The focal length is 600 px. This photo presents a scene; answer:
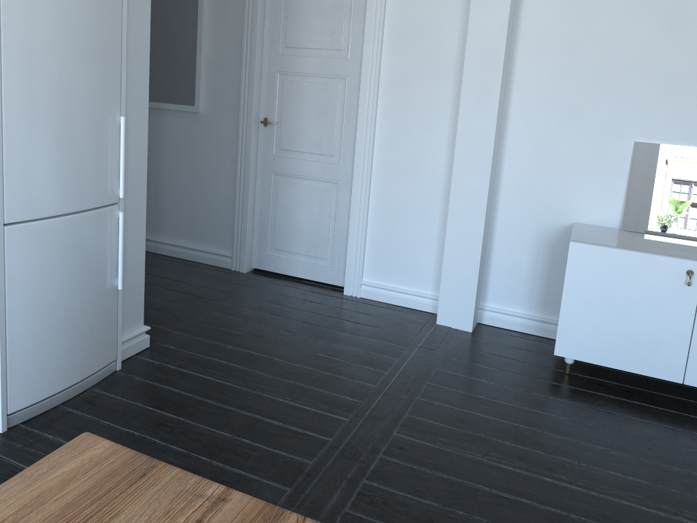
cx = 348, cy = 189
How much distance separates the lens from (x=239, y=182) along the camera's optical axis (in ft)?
14.4

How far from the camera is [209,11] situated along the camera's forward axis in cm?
433

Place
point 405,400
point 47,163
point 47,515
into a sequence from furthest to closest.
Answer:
point 405,400 > point 47,163 > point 47,515

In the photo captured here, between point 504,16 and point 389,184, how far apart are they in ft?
4.15

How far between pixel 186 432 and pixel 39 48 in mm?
1581

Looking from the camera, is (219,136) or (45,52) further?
(219,136)

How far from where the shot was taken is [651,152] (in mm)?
3332

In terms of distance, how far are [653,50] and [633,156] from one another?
59 cm

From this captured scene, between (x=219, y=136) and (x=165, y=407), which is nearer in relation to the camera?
(x=165, y=407)

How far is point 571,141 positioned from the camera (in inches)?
138

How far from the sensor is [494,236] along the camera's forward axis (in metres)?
3.74

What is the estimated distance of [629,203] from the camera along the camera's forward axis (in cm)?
338

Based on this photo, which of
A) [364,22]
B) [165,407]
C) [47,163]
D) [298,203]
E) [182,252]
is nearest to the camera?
[47,163]

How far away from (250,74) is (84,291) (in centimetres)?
213

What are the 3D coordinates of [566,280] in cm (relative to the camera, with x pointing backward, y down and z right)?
(-306, 46, 111)

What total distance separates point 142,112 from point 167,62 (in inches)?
69.7

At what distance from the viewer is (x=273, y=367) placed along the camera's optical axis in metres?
3.01

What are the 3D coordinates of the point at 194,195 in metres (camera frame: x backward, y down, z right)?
(-4.58, 0.04, -1.18)

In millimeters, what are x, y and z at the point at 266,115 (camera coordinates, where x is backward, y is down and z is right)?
(-4318, -537, -591)

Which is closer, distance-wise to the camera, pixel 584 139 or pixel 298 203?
pixel 584 139

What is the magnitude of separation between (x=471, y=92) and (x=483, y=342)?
1.46m

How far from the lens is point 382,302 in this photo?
406 cm

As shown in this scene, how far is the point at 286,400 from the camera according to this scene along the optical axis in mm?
2702
